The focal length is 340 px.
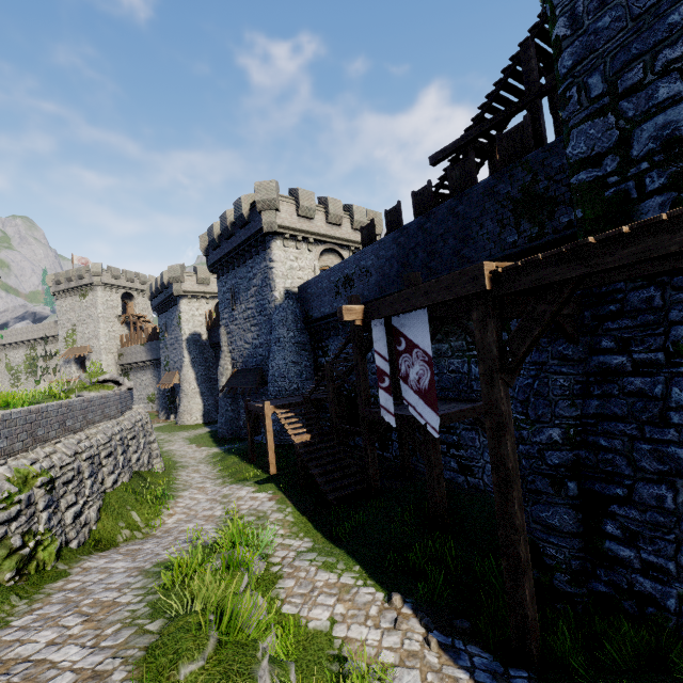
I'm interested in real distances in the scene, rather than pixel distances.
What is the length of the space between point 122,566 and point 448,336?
1164cm

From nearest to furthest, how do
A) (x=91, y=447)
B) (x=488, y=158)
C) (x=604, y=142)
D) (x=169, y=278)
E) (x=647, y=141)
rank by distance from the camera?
1. (x=647, y=141)
2. (x=604, y=142)
3. (x=91, y=447)
4. (x=488, y=158)
5. (x=169, y=278)

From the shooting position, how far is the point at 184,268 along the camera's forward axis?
3741 centimetres

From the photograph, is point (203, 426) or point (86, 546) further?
point (203, 426)

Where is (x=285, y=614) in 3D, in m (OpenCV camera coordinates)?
(-0.96, 4.68, 5.86)

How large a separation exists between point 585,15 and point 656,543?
9.25 metres

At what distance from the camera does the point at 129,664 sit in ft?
12.1

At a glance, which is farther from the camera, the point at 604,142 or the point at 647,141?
the point at 604,142

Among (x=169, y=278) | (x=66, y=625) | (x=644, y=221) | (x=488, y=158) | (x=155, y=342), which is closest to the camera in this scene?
(x=644, y=221)

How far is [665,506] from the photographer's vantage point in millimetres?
5066

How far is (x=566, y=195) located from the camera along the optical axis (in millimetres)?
8852

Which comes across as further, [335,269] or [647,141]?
[335,269]

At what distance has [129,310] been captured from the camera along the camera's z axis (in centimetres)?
5869

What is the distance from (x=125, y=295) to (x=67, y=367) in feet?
47.4

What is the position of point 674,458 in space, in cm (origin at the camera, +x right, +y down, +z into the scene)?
(492, 172, 504)

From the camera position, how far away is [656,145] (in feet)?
18.5

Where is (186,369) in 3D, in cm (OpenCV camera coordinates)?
(-1680, 306, 3694)

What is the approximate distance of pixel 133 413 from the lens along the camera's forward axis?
15.9 m

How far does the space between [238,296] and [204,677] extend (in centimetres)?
2496

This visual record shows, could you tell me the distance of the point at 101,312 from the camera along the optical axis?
53062 mm

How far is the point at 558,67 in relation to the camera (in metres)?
6.97

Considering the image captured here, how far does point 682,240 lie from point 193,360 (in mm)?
39221

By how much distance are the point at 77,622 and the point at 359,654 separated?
4.20 m
